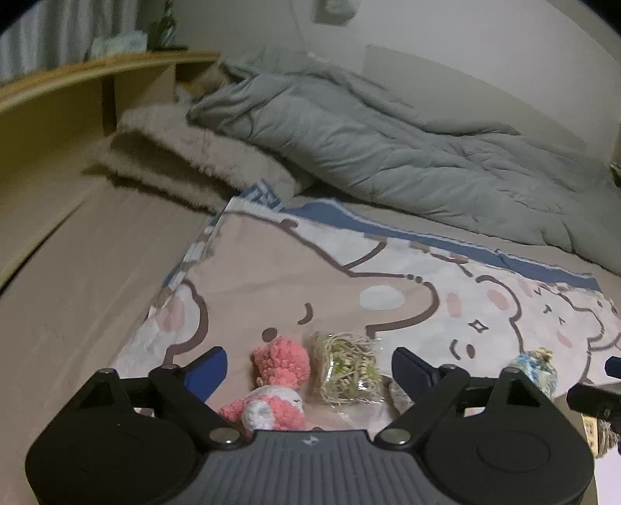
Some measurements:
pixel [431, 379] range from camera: 0.10 metres
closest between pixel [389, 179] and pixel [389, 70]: pixel [389, 179]
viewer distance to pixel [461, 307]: 0.40 metres
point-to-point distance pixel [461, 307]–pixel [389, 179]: 0.34 metres
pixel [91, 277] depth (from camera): 0.35 metres
